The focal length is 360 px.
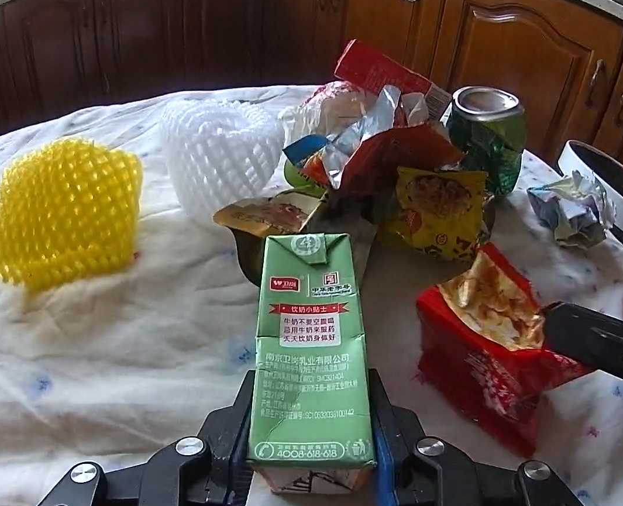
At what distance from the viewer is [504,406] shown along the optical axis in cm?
10.6

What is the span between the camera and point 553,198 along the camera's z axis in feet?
0.72

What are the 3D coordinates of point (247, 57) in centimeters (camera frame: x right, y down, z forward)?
(-28.1, -88.9, 144.0)

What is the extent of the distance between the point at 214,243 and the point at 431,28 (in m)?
0.91

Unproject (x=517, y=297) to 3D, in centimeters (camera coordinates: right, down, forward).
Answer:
(7.8, 1.5, 11.9)

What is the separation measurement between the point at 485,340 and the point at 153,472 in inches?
4.12

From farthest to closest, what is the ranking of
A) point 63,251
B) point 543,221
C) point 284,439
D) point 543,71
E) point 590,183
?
point 543,71, point 543,221, point 590,183, point 63,251, point 284,439

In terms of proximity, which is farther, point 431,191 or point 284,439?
point 431,191

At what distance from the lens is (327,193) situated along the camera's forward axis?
177mm

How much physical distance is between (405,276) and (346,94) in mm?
135

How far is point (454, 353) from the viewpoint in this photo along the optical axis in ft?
0.38

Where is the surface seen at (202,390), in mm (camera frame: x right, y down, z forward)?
(-44, 54, 131)

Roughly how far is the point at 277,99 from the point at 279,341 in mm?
340

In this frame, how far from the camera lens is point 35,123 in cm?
104.0

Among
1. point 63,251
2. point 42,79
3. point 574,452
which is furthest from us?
point 42,79

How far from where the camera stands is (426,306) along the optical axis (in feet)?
0.39

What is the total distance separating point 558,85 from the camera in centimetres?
57.5

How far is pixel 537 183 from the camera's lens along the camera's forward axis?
298mm

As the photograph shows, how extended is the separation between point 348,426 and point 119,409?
95mm

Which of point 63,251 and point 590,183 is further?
point 590,183

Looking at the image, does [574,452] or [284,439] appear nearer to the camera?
[284,439]

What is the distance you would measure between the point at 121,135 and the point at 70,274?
0.626 ft

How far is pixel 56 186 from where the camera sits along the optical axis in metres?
0.15
